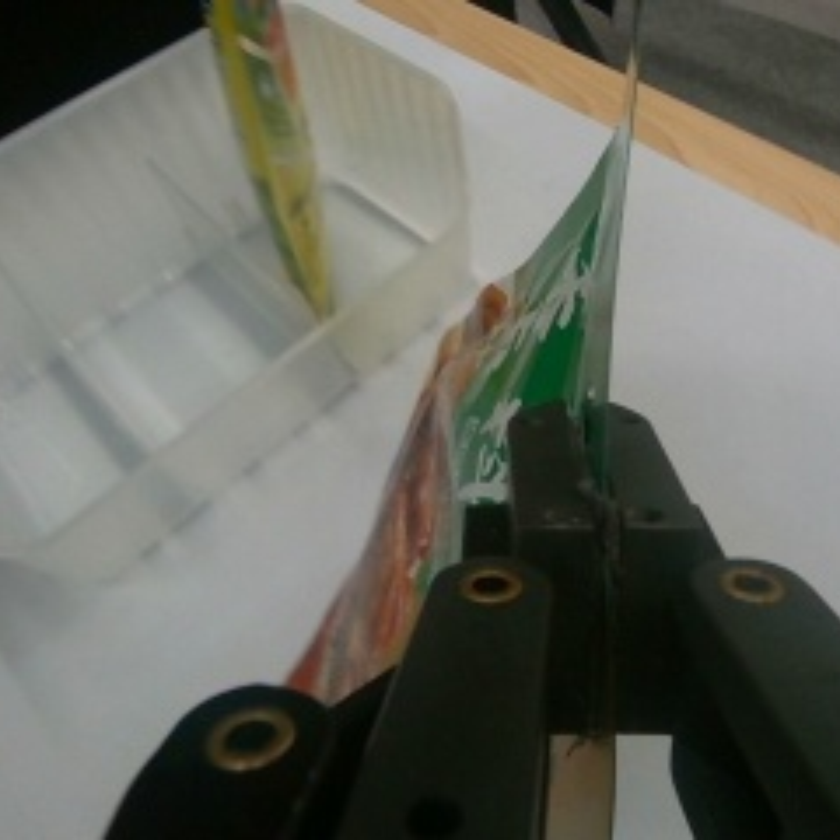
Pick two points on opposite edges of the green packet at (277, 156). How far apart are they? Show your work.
True span ≈ 2.3 cm
Edges: (245, 164), (309, 149)
Span in the image = √((309 - 245)² + (164 - 149)²) = 66 px
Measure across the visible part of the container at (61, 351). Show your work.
True span ≈ 16.5 cm
Edges: (52, 118), (249, 465)
Span in the image = √((249 - 52)² + (465 - 118)²) = 399 px
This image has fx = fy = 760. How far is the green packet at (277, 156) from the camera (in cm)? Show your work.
Distance = focal length · true span / span in the image = 760 · 2.3 / 66 = 26.5 cm
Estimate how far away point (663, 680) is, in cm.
7.9
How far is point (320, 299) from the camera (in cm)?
29.2
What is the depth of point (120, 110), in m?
0.323
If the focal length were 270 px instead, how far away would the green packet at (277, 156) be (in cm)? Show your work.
Distance = focal length · true span / span in the image = 270 · 2.3 / 66 = 9.4 cm
